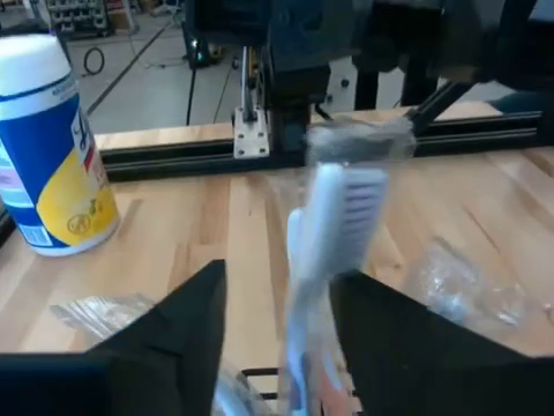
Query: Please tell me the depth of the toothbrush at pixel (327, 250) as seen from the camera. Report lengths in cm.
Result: 11
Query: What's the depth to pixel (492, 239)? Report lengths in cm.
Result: 42
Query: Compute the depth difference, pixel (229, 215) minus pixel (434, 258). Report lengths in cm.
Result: 9
